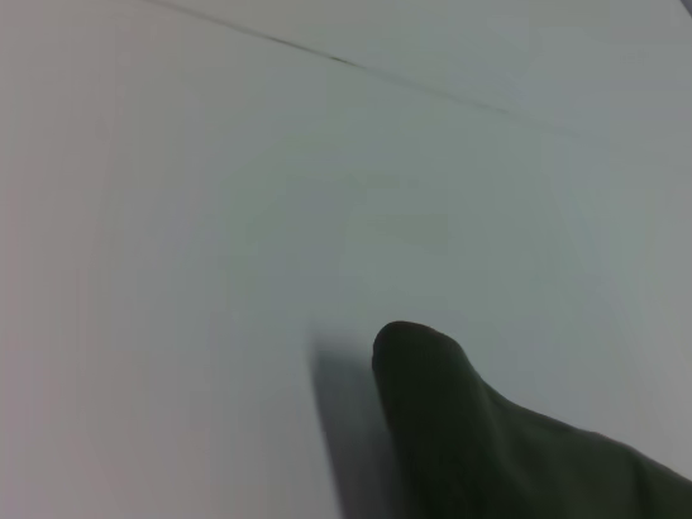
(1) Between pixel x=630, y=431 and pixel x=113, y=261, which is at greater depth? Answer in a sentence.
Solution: That's pixel x=630, y=431.
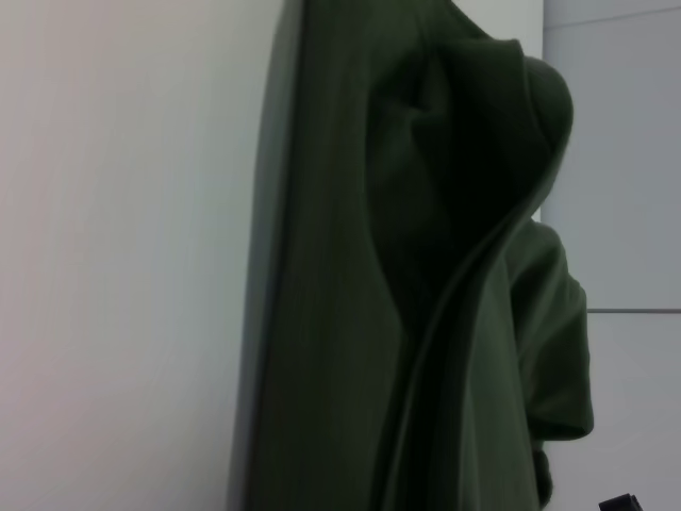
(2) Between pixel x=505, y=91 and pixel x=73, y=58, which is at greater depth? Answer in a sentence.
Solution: That's pixel x=505, y=91.
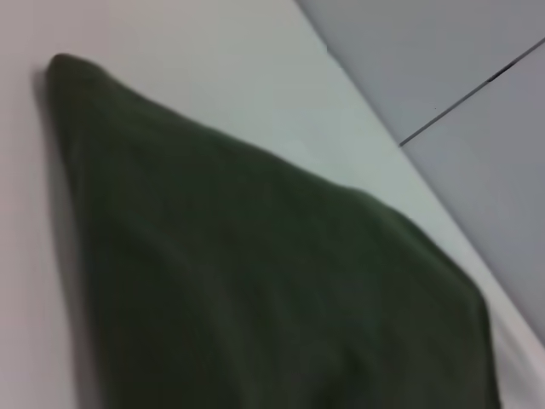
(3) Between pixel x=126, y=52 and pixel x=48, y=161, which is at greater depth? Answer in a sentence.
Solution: That's pixel x=126, y=52.
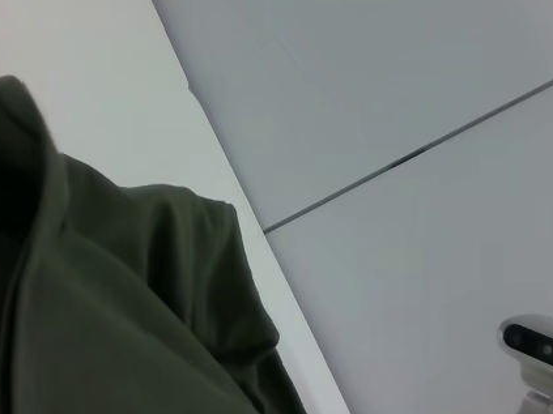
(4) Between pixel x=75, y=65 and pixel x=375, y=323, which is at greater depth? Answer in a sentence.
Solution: That's pixel x=375, y=323.
